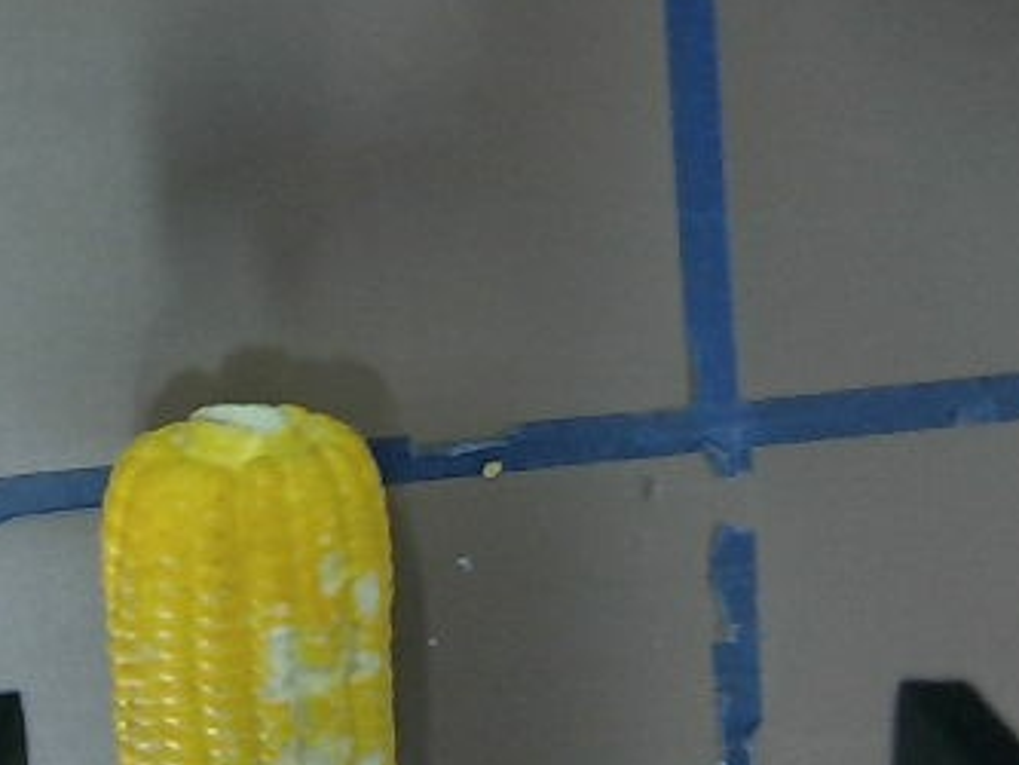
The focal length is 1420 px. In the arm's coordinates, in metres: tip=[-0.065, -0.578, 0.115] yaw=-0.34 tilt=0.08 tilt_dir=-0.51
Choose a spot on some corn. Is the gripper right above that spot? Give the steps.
Corn: at (246, 512)
Going straight down, the gripper lands at: (375, 477)
Offset right in the picture ~ -0.023 m
Offset up in the picture ~ -0.002 m
Picture right, in the arm's axes = (cos(yaw), sin(yaw)) = (cos(-0.34), sin(-0.34)) = (0.943, -0.333)
Picture up, in the arm's axes = (-sin(yaw), cos(yaw)) = (0.333, 0.943)
Move = offset right * picture right + offset up * picture up = -0.023 * (0.943, -0.333) + (-0.002) * (0.333, 0.943) = (-0.022, 0.006) m
Goal = tip + move = (-0.065, -0.578) + (-0.022, 0.006) = (-0.087, -0.572) m
Length of the move = sqrt((-0.022)**2 + 0.006**2) = 0.023 m
Lined up (within 0.02 m)? 0.023 >= 0.02, so no
